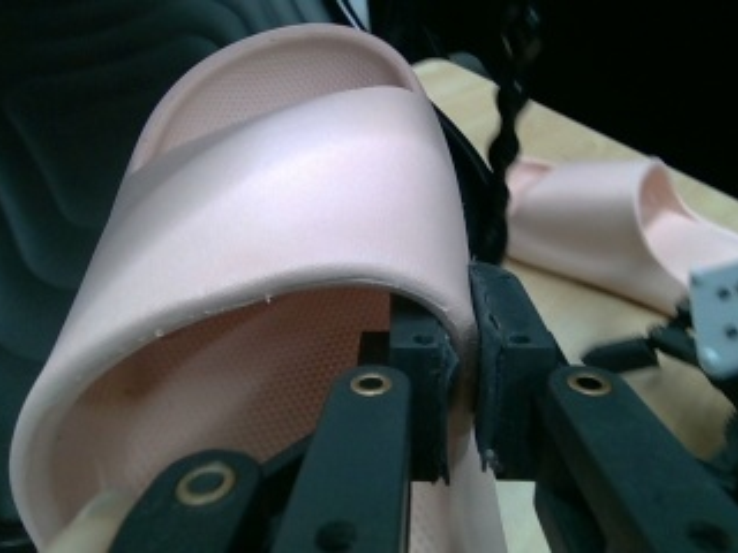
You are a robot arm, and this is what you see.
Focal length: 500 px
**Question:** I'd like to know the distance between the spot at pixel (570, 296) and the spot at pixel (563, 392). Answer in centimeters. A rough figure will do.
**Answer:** about 32 cm

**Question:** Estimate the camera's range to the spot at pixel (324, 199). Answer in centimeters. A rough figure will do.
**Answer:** about 10 cm

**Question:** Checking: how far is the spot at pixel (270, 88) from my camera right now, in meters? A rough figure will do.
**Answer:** about 0.17 m

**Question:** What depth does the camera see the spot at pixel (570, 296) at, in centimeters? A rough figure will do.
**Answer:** about 36 cm

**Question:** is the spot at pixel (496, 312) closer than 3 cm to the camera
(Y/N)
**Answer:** N

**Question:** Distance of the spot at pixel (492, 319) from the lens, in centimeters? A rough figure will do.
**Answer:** about 9 cm

